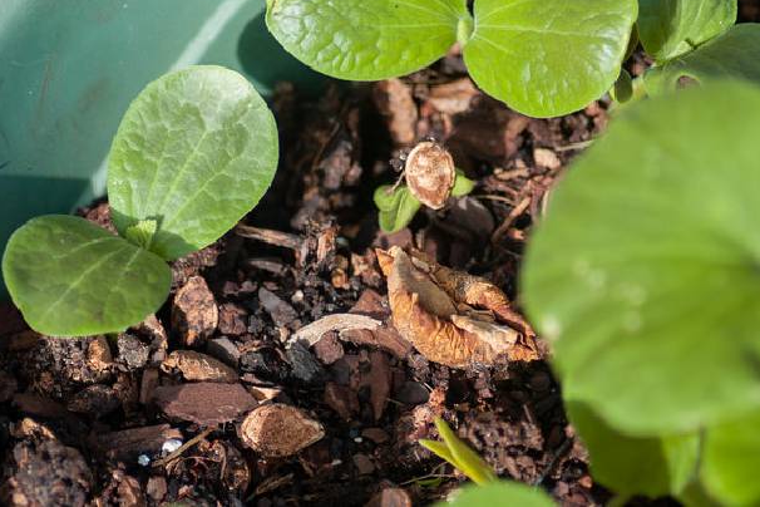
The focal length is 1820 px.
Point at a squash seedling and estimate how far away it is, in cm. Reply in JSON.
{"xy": [152, 203], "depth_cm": 34.0}
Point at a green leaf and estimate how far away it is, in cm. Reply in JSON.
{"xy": [680, 262], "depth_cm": 24.9}
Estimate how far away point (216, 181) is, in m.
0.339
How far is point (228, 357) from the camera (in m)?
0.350
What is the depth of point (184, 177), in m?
0.340
